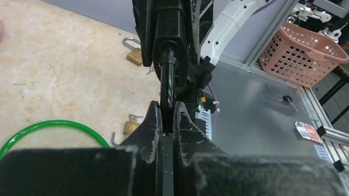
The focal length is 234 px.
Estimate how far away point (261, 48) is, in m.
0.87
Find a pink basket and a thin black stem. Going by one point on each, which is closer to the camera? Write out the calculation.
Pink basket: pixel (309, 50), depth ≈ 81.4 cm
Thin black stem: pixel (168, 77), depth ≈ 14.2 cm
Depths: 14.2 < 81.4
Answer: thin black stem
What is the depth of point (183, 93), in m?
0.61
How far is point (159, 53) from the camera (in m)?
0.16
